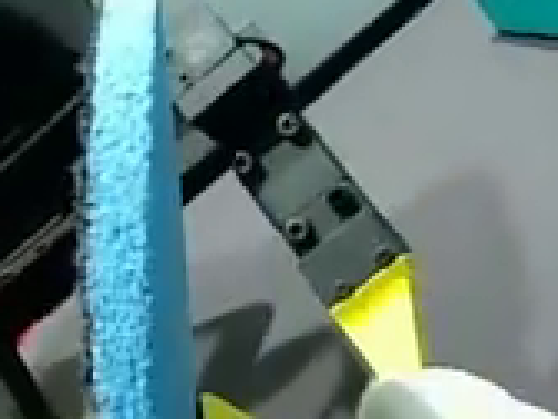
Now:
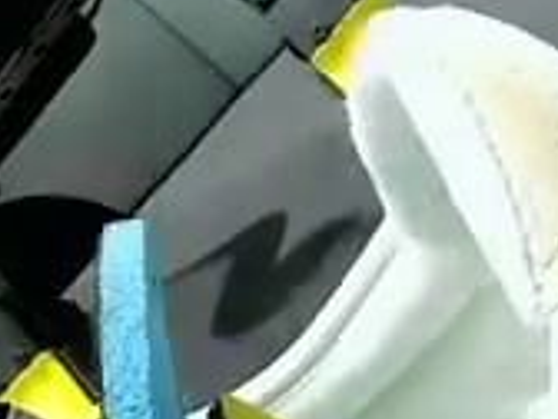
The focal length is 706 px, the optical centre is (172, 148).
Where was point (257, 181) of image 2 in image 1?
[248, 261]
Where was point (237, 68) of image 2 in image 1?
hidden
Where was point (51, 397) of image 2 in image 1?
out of view
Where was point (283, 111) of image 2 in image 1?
hidden
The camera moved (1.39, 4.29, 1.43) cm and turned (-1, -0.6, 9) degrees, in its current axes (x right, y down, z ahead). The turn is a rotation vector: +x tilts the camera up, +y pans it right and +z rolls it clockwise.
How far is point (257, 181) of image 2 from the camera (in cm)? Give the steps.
In image 1: (248, 261)
Lens distortion: small
With the camera's turn undone = (248, 261) rotated by (1, 0.6, -9) degrees = (271, 235)
Disparity in y = 235 - 181 = 54 px
Pixels from centre = 235 - 148 = 87 px
Depth = (focal length · move down - pixels from centre · move ahead) / disparity = (706 · 4.29 - 87 · 1.43) / 54 = (3028.74 - 124.41) / 54 = 2904.33 / 54 = 53.8 cm
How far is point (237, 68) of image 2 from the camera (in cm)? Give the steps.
In image 1: hidden, so can't triangulate
Depth ≈ 254.9 cm
